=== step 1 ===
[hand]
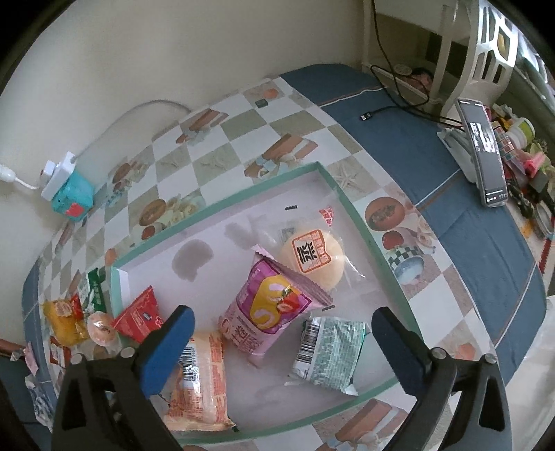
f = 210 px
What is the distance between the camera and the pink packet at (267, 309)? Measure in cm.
14.1
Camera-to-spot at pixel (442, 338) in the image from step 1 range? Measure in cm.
16.1
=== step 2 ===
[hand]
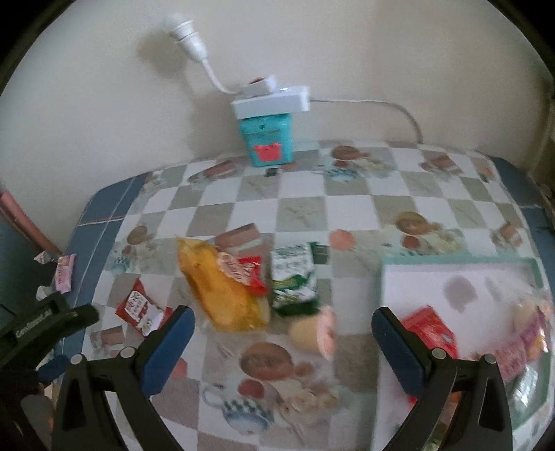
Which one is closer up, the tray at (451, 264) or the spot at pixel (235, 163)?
tray at (451, 264)
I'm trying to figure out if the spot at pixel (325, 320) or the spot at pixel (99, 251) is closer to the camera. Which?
spot at pixel (325, 320)
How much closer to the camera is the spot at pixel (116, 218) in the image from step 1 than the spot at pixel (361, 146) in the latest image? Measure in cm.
6.1
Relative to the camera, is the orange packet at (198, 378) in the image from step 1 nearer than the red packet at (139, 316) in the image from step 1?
Yep.
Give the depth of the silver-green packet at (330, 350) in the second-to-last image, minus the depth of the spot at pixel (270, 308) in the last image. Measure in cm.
-6.0
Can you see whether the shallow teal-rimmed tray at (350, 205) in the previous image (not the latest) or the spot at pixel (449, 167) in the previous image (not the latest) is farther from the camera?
spot at pixel (449, 167) in the previous image (not the latest)
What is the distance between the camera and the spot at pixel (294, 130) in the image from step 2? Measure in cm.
36.1
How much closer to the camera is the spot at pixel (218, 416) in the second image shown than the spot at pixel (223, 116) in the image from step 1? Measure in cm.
16.4
